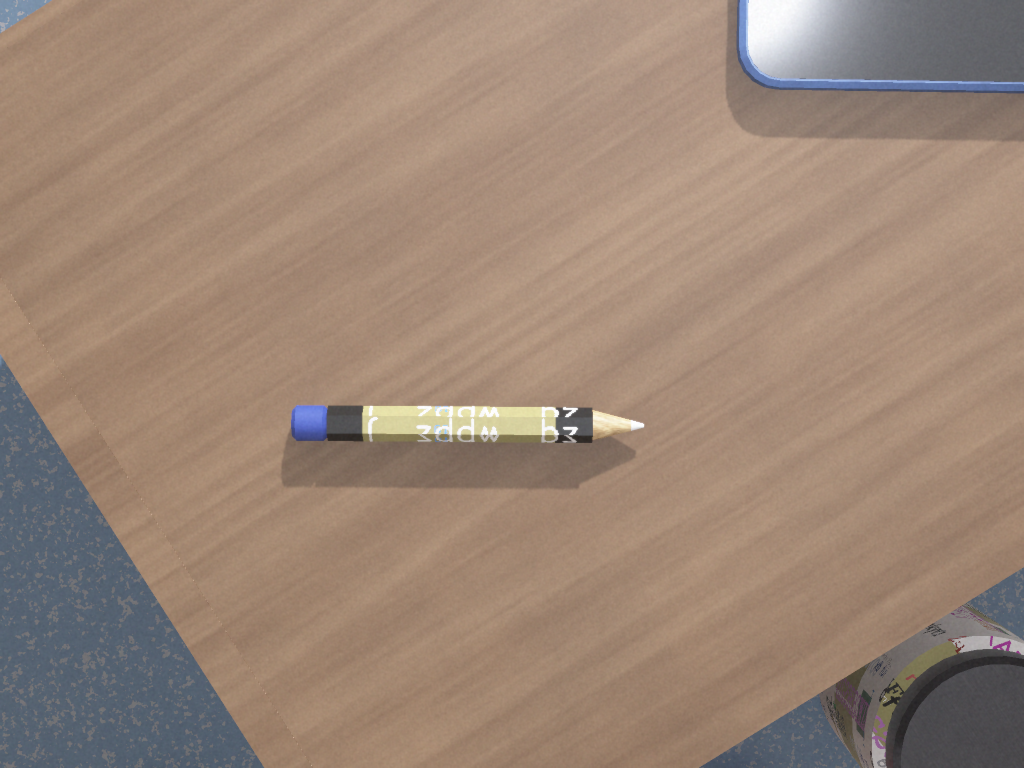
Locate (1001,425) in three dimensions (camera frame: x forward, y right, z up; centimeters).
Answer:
(46.2, 12.3, -1.0)

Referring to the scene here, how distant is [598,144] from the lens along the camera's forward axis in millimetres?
459

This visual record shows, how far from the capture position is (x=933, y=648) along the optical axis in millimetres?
557

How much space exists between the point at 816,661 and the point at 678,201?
12.1cm

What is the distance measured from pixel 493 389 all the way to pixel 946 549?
121mm

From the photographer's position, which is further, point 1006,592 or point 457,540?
point 1006,592

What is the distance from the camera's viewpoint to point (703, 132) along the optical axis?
0.459 metres

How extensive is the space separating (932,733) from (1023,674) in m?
0.032

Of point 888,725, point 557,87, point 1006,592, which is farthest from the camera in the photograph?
point 1006,592

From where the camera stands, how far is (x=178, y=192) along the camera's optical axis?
0.459 metres

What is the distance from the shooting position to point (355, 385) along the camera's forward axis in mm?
462

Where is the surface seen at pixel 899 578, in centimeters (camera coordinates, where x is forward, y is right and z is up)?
(46.4, 9.8, -4.9)

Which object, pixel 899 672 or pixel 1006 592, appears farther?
pixel 1006 592

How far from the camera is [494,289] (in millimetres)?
461

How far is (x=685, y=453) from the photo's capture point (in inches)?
18.20

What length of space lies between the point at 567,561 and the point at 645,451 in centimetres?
3.4

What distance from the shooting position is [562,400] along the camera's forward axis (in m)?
0.462

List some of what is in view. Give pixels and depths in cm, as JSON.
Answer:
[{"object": "pencil", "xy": [455, 424], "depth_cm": 45.4}]
